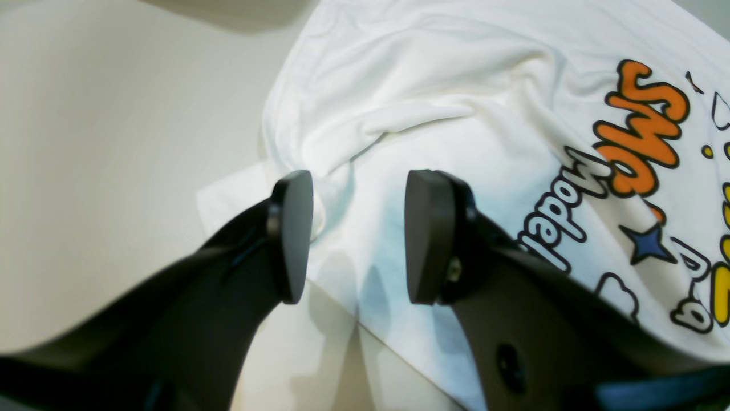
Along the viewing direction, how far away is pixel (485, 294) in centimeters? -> 8.1
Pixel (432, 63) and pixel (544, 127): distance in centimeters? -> 9.4
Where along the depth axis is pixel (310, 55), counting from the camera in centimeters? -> 24.0
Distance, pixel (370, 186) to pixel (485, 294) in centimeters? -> 13.9
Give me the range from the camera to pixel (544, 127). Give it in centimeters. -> 22.1
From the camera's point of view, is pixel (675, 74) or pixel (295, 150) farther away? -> pixel (675, 74)
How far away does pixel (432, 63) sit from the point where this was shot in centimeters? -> 22.9
